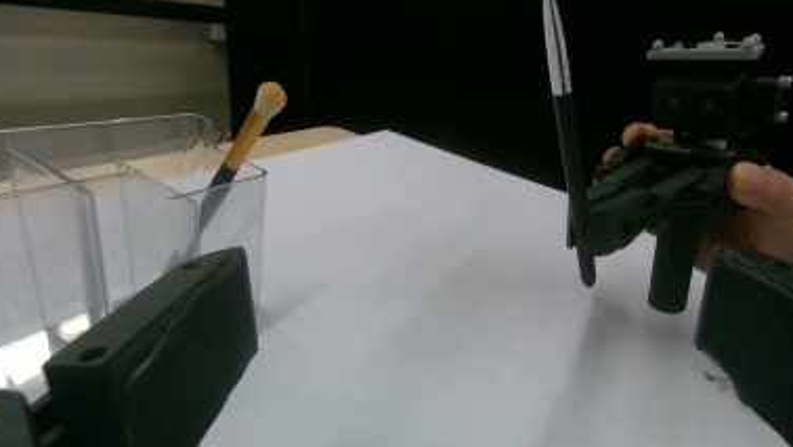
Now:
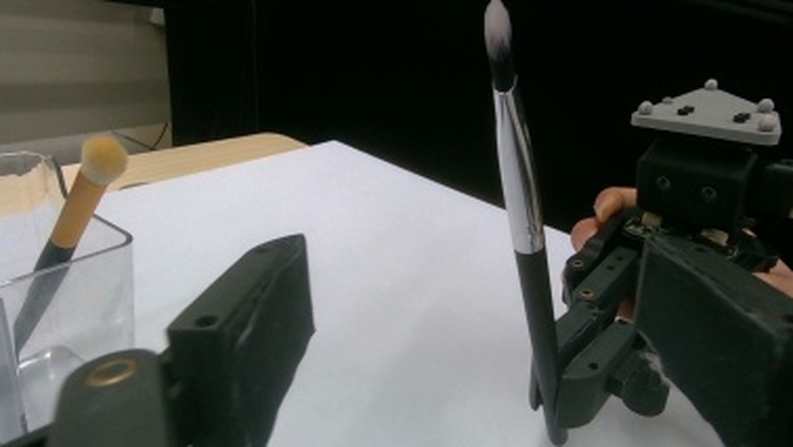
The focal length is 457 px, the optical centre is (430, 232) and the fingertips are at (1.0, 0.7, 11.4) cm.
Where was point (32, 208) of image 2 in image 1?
[191, 173]
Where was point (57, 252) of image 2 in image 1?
[227, 173]
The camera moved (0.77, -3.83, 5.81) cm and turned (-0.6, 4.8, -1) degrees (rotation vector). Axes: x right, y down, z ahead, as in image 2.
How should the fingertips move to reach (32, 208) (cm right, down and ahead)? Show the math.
Same point in image 1: (191, 173)
Lens distortion: small
Corrected for the turn = (191, 173) rotated by (0.6, -4.8, 1) degrees = (141, 160)
Shift in x = 141 - 32 = 109 px
Pixels from centre = 141 - 430 = -289 px
Depth = (focal length * move right - pixels from centre * move ahead) / shift = (457 * 0.77 - (-289) * 5.81) / 109 = (351.89 - (-1679.09)) / 109 = 2030.98 / 109 = 18.6 cm
Right of the camera ≈ -16.4 cm
Down from the camera ≈ -1.0 cm
Offset = (right, down, depth) - fingertips = (-16.4, -1.0, 18.6) - (1.0, 0.7, 11.4) = (-17.4, -1.7, 7.2) cm
If I closed now, would that point be between the fingertips? no
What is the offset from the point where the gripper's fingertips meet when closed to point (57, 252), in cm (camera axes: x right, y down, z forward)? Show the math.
Same point in image 1: (227, 173)
Lens distortion: small
Corrected for the turn = (227, 173) rotated by (0.6, -4.8, 1) degrees = (180, 161)
Shift in x = 180 - 57 = 123 px
Pixels from centre = 180 - 430 = -250 px
Depth = (focal length * move right - pixels from centre * move ahead) / shift = (457 * 0.77 - (-250) * 5.81) / 123 = (351.89 - (-1452.5)) / 123 = 1804.39 / 123 = 14.7 cm
Right of the camera ≈ -12.2 cm
Down from the camera ≈ 0.6 cm
Offset = (right, down, depth) - fingertips = (-12.2, 0.6, 14.7) - (1.0, 0.7, 11.4) = (-13.2, -0.1, 3.3) cm
If I closed now, would that point be between the fingertips? no
